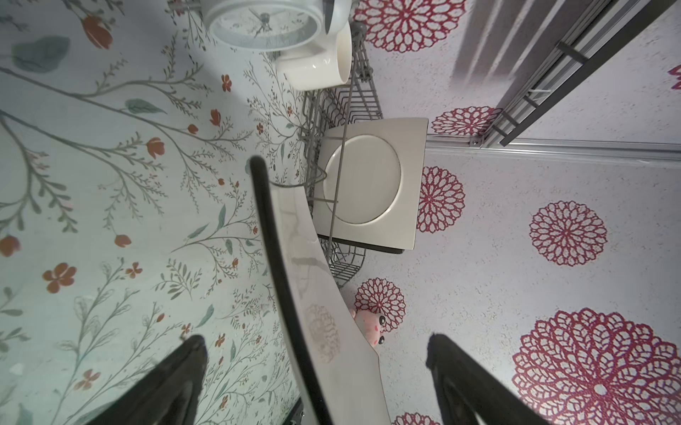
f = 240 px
fingertips → the rack at x=325, y=109 ... 44.6 cm
